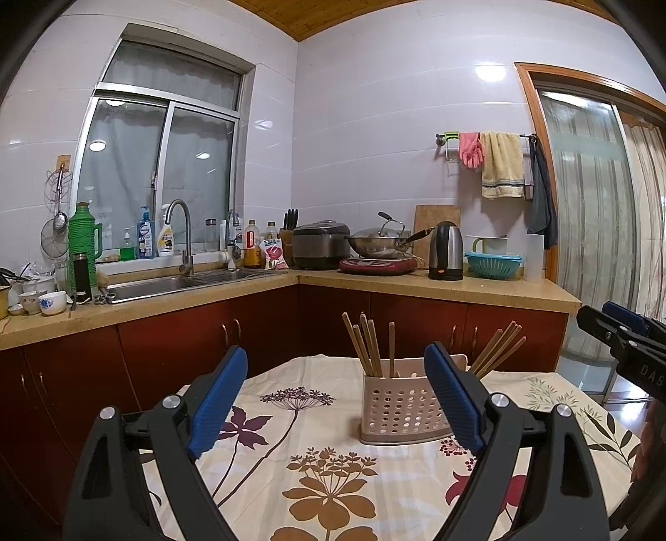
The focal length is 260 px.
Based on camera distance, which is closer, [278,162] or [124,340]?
[124,340]

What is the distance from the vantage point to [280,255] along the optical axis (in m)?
1.356

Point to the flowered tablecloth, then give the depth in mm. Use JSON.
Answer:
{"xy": [325, 478], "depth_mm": 301}

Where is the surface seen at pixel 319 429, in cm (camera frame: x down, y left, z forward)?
(28.1, 2.8, 42.1)

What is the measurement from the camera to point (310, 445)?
37.5 cm

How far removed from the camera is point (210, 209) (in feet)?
4.879

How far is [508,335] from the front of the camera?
1.008 ft

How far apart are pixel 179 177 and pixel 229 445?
5.019 ft

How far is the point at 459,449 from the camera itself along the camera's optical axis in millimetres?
331

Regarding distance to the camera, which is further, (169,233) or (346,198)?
(346,198)

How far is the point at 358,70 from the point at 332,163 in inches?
30.82

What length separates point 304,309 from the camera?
1147 mm

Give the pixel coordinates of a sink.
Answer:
(166, 285)

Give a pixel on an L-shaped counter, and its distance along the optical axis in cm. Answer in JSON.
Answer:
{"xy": [416, 286], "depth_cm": 84.0}

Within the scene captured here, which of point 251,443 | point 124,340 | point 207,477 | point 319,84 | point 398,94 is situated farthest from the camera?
point 319,84

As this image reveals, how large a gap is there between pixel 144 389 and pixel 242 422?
16.88 inches

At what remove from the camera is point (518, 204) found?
102.2 centimetres

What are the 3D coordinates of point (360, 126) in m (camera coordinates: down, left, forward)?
(-1.008, -0.169, 1.455)

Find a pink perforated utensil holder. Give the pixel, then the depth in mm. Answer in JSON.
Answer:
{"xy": [399, 409], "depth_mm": 358}

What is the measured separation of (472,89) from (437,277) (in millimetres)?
1181

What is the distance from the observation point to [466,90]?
40.84 inches
